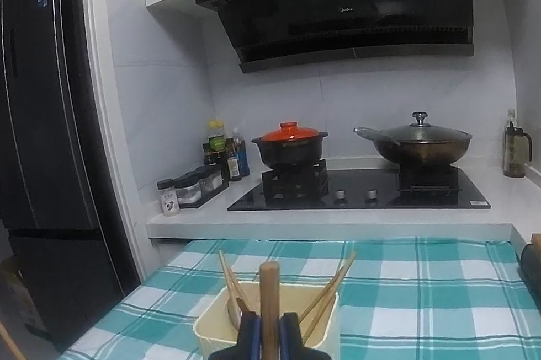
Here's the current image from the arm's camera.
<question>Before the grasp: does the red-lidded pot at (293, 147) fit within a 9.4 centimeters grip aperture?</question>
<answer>no</answer>
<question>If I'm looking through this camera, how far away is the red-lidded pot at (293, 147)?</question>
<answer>about 101.3 centimeters</answer>
